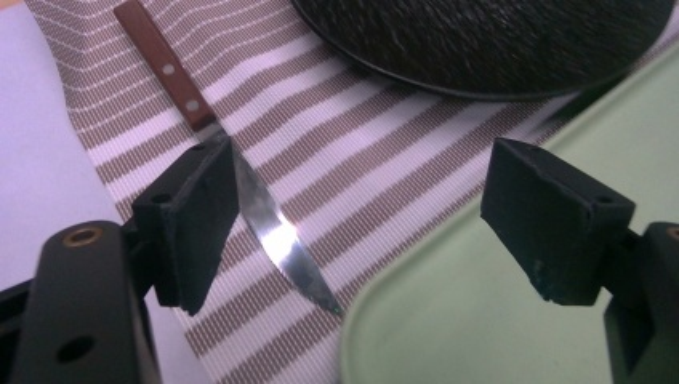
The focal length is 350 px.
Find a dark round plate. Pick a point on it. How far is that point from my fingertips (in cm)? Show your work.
Where the fingertips would meet: at (355, 177), depth ≈ 10.8 cm
Dark round plate: at (489, 40), depth ≈ 17.4 cm
Ahead = object depth − fingertip depth = 17.4 − 10.8 = 6.6 cm
Right of the fingertips ≈ 7.1 cm
Down from the fingertips ≈ -7.2 cm
Distance = √(ahead² + right² + down²) = √(6.6² + 7.1² + (-7.2)²) = 12.1 cm
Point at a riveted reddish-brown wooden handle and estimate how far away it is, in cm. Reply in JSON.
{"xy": [178, 85], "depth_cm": 17.3}
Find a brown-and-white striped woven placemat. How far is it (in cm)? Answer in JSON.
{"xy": [385, 175], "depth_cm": 16.0}
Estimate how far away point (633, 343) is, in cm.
6.6
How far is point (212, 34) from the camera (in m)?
0.19
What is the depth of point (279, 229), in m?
0.15
